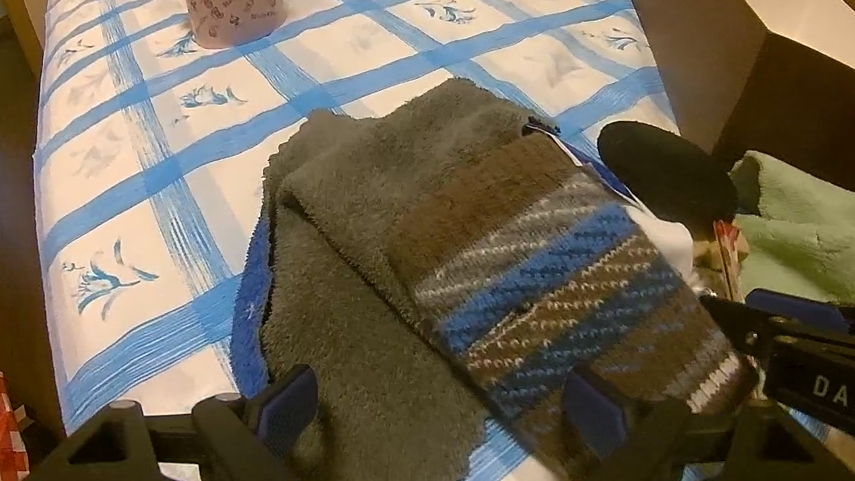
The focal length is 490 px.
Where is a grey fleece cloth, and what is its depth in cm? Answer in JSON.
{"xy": [398, 428], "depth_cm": 18.1}
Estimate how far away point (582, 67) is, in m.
0.359
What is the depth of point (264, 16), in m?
0.364
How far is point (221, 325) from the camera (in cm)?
21.0
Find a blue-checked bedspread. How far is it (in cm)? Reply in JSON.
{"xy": [160, 135], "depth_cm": 29.0}
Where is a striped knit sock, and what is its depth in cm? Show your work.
Position in the image: (528, 273)
Edge pixels: (474, 381), (652, 244)
Span in the image = √((652 - 474)² + (381 - 244)²) = 225 px
True span ≈ 8.9 cm
Distance from the camera = focal length × true span / span in the image = 490 × 8.9 / 225 = 19.4 cm
